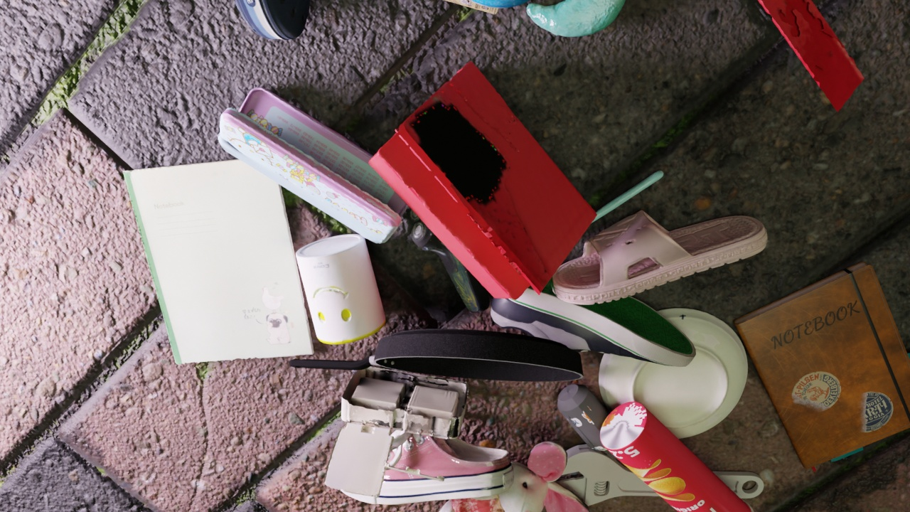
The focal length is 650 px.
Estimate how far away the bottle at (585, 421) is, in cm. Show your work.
Edge pixels: (558, 394), (604, 449)
Actual size across the view ≈ 9.0 cm
Size in pixels = √((604 - 558)² + (449 - 394)²) = 72 px
Distance = focal length × actual size / size in pixels = 650 × 9.0 / 72 = 81.2 cm
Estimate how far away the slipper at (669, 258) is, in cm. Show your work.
Edge pixels: (554, 291), (762, 223)
Actual size across the view ≈ 24.0 cm
Size in pixels = √((762 - 554)² + (291 - 223)²) = 219 px
Distance = focal length × actual size / size in pixels = 650 × 24.0 / 219 = 71.2 cm
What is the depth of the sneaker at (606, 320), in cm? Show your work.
Edge pixels: (490, 303), (693, 344)
Actual size across the view ≈ 24.0 cm
Size in pixels = √((693 - 490)² + (344 - 303)²) = 207 px
Distance = focal length × actual size / size in pixels = 650 × 24.0 / 207 = 75.4 cm
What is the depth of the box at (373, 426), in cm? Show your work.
Edge pixels: (398, 370), (373, 496)
Actual size across the view ≈ 14.8 cm
Size in pixels = √((398 - 373)² + (496 - 370)²) = 128 px
Distance = focal length × actual size / size in pixels = 650 × 14.8 / 128 = 75.2 cm
